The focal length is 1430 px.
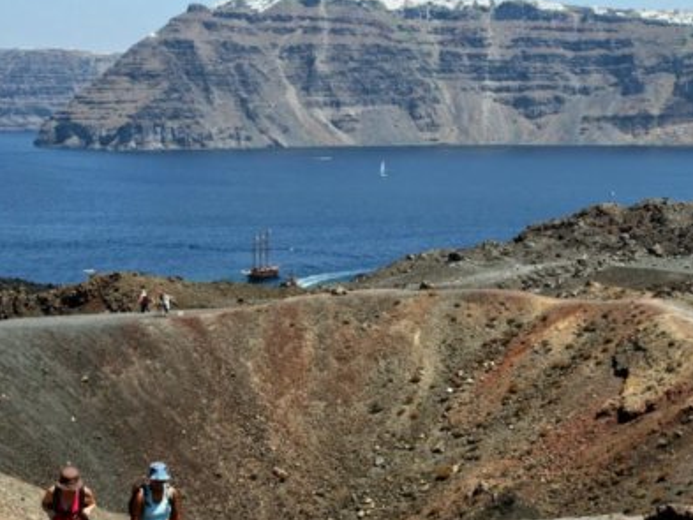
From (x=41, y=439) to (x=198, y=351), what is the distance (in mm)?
9890

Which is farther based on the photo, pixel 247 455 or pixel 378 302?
pixel 378 302

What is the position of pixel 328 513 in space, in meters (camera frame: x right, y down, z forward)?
(-0.61, 8.78, 49.42)

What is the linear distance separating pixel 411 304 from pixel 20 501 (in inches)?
1079

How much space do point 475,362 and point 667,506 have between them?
24.3 meters

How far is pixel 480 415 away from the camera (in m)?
54.0

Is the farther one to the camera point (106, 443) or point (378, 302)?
point (378, 302)

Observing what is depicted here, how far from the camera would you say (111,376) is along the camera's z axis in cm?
5464

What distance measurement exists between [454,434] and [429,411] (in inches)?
97.1

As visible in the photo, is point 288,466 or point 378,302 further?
point 378,302

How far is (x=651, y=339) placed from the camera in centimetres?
5378

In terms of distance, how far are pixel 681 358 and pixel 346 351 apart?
46.5 feet

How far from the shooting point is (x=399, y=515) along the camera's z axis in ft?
160

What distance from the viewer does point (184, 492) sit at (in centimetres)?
4999

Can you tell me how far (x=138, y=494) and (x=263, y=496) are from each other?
1094 inches

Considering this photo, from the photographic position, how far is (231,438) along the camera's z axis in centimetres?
5367

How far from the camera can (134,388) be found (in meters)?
54.5

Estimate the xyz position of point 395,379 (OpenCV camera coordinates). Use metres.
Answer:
(1.98, 4.82, 57.58)

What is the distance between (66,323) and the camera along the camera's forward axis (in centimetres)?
5744

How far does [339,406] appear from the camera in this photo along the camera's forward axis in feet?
184

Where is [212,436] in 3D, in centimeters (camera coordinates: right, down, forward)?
(-502, 661, 5354)
